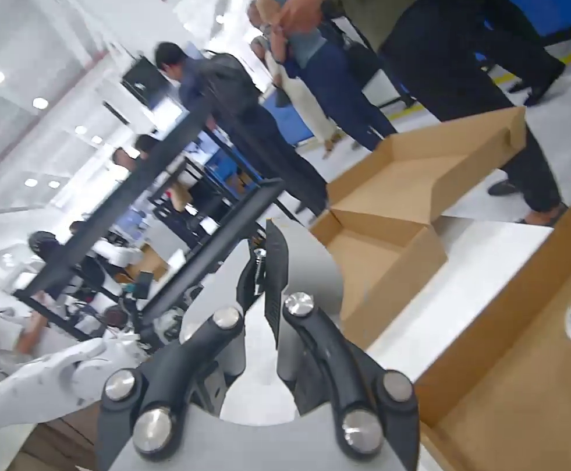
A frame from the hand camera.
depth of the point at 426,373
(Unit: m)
Roughly 0.275 metres from the viewpoint.
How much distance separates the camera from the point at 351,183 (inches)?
Approximately 27.3 inches.
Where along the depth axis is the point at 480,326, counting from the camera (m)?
Approximately 0.277 metres.
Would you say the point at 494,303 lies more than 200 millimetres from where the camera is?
yes
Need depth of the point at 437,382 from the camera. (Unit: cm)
27.9 centimetres.
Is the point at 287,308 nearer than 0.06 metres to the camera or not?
no
